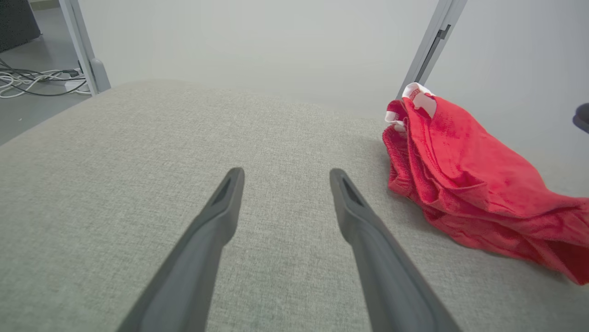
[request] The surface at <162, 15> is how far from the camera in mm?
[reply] 622 mm.
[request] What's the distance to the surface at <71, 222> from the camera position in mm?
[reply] 165 mm.
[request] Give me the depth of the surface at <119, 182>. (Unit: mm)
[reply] 199 mm.
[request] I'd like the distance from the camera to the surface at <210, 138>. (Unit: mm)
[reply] 264 mm.
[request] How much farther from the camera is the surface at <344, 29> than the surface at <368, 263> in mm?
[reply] 510 mm.
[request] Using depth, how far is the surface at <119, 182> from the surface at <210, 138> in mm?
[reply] 99 mm.
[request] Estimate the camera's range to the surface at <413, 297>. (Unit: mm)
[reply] 55 mm.
